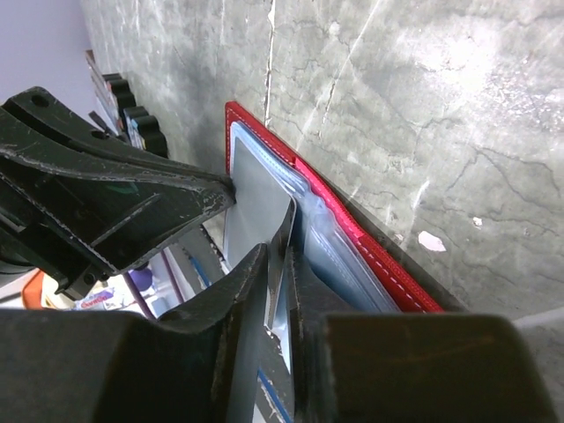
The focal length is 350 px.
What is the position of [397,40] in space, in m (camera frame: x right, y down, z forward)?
(0.026, -0.041, 0.082)

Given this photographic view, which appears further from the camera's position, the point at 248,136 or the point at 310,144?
the point at 248,136

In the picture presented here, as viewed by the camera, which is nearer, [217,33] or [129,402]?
[129,402]

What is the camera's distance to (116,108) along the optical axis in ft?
1.20

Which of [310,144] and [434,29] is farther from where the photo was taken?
[310,144]

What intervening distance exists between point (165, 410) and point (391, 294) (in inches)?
3.00

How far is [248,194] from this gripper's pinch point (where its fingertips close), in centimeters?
3.2

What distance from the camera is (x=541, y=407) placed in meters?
0.03

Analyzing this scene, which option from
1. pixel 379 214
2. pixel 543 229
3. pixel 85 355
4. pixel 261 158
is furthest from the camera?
pixel 261 158

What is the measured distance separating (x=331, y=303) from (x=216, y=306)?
0.03 metres

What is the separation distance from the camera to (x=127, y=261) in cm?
19.2

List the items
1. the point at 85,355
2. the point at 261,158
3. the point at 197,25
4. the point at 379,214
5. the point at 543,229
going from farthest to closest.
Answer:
1. the point at 197,25
2. the point at 261,158
3. the point at 379,214
4. the point at 543,229
5. the point at 85,355

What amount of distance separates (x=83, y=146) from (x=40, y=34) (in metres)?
0.48

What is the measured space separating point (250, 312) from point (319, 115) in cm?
6.6

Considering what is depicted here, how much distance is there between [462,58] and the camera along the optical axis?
0.07 metres

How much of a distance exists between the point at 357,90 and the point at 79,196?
0.512 feet

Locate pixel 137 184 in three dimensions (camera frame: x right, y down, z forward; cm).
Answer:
(-7.6, -1.3, 17.3)

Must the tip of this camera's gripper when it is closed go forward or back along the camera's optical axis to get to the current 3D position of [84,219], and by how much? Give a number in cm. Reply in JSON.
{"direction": "forward", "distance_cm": 3.3}

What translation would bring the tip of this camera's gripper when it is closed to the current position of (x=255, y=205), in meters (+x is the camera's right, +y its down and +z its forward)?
(-0.010, -0.020, 0.012)

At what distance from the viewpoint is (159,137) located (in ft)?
0.98

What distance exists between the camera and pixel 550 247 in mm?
67

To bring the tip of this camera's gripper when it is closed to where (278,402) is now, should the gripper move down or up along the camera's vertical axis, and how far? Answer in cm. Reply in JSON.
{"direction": "down", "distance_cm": 11.7}

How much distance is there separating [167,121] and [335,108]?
0.21m

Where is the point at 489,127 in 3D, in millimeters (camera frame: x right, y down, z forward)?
(41, -17, 70)

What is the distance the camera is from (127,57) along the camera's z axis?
0.33 m

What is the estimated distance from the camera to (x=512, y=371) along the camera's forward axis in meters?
0.03

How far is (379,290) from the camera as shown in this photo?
0.10m
